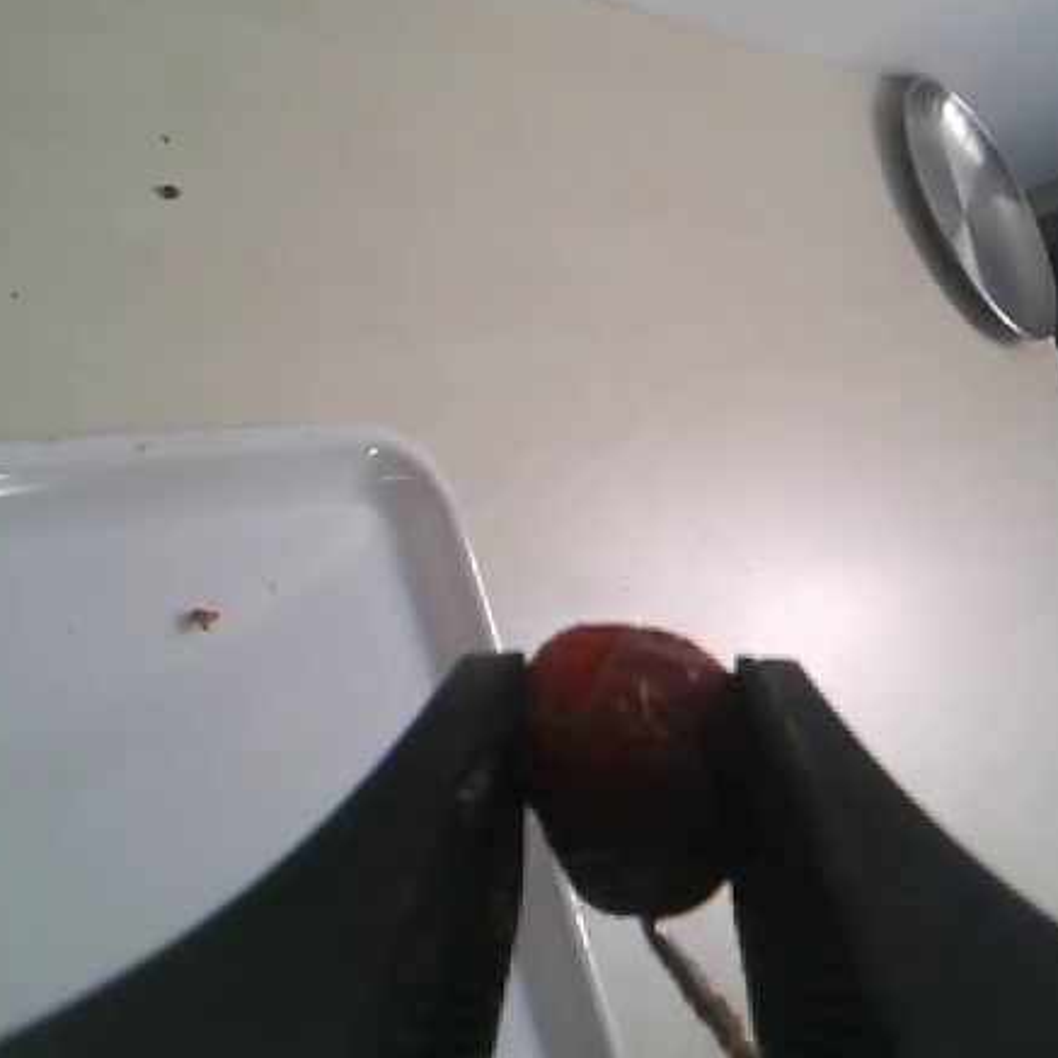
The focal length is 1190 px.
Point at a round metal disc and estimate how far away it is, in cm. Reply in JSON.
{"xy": [976, 202], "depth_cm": 85.1}
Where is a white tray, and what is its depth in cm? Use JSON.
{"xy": [56, 739], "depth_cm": 24.9}
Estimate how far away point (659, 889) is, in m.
0.108
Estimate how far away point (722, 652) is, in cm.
43.7
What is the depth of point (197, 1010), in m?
0.061
